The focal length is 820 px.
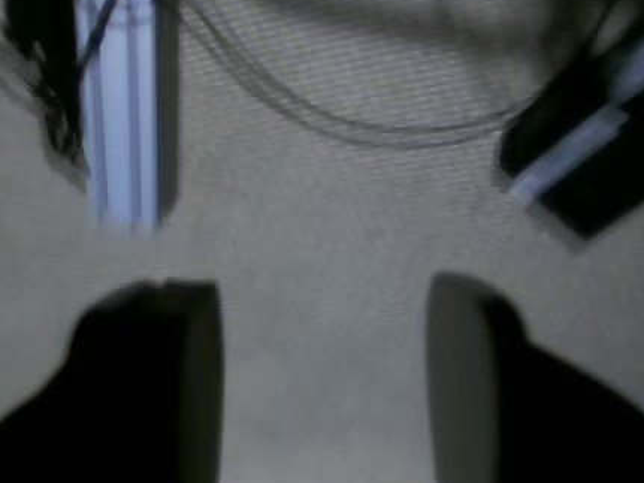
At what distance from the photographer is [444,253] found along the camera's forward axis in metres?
0.571

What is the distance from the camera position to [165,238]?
0.602m

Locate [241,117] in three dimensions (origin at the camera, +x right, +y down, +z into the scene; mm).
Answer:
(-52, -78, 547)

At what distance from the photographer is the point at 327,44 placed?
51.3 centimetres

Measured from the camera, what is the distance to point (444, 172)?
1.775 ft

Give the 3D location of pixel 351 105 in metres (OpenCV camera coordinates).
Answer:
(0.019, -0.083, 0.531)

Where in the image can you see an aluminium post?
[124,80]

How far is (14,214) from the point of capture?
0.603m

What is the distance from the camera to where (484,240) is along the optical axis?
56.0 cm

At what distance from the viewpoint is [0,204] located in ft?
1.967

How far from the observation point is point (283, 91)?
0.534 metres
